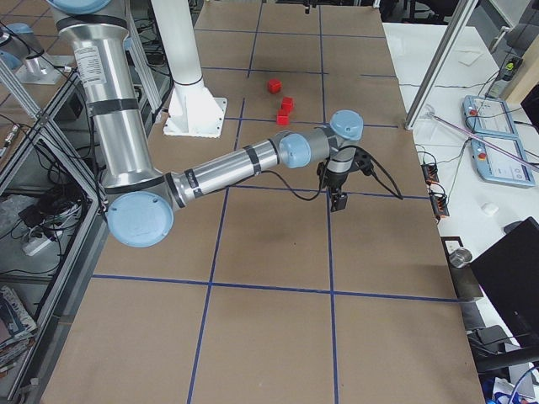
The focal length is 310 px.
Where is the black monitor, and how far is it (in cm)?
(506, 273), 86.1 cm
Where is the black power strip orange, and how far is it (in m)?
(429, 171), 1.385 m
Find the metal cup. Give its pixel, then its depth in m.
(458, 258), 1.084 m
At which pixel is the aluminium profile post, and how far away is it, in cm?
(461, 13), 102.1 cm
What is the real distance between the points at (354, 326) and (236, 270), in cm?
41.4
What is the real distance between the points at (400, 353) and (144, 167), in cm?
86.2
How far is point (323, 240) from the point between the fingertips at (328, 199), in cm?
20.3
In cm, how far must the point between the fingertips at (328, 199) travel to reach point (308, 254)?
22.7
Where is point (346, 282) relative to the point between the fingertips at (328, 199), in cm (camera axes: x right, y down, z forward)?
7.1, 27.6, 5.0
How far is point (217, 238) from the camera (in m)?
1.120
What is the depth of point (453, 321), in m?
0.955
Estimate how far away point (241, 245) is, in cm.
110.7
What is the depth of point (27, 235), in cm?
193.8
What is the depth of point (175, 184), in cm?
74.8
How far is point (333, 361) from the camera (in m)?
0.893
